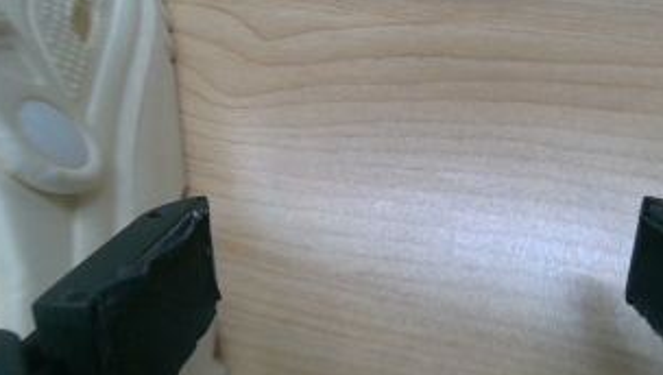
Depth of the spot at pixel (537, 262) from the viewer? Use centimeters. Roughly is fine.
Roughly 12 cm from the viewpoint.
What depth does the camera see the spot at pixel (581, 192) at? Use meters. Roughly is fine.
0.12 m from the camera.
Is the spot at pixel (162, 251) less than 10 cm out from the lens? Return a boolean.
true
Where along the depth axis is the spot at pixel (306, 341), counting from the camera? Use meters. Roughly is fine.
It's roughly 0.13 m from the lens.
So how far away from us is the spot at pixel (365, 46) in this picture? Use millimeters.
Roughly 160 mm.
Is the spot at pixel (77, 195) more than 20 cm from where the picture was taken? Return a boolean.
false
